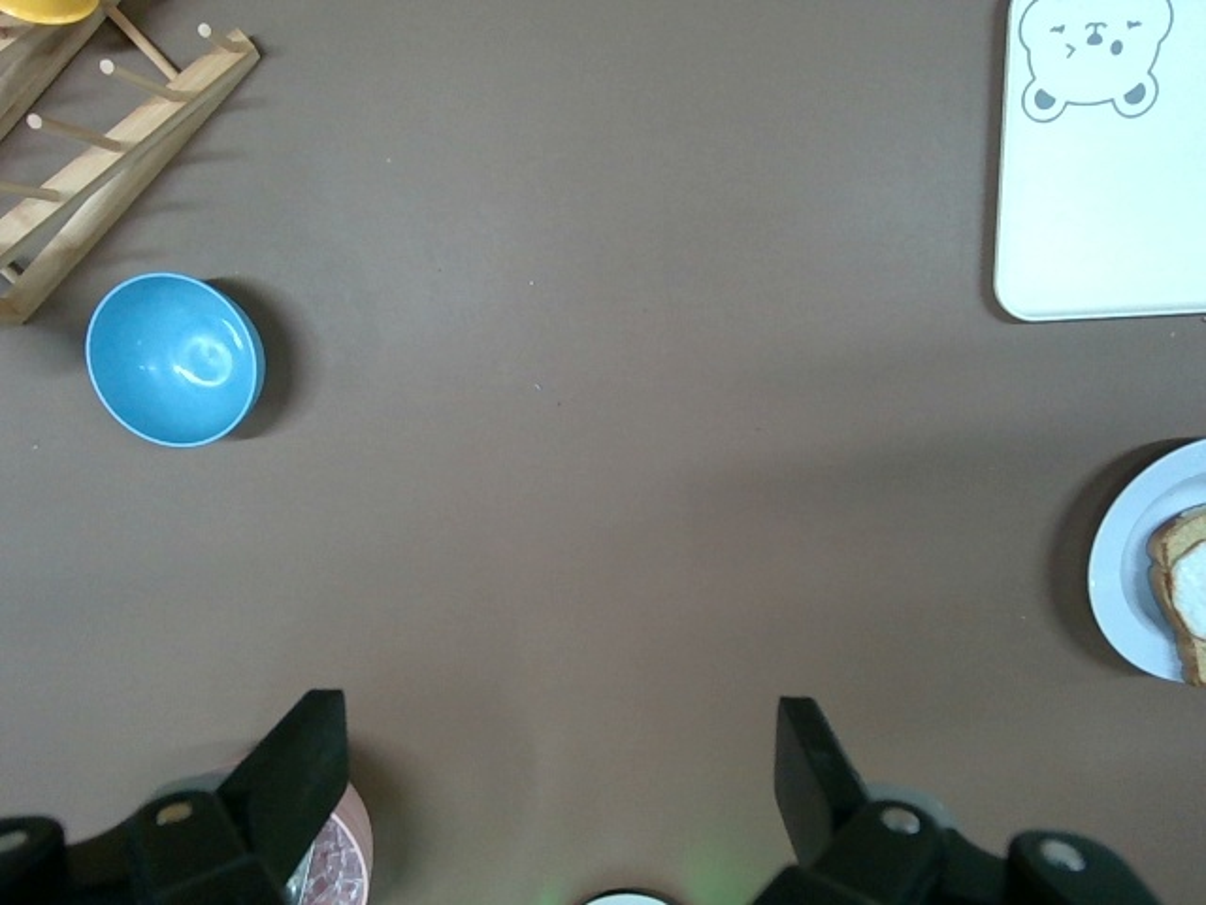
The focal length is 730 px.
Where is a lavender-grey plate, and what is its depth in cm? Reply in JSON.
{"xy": [1125, 566], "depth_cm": 61.8}
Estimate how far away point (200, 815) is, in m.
0.104
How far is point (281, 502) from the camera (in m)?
0.644
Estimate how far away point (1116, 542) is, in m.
0.610
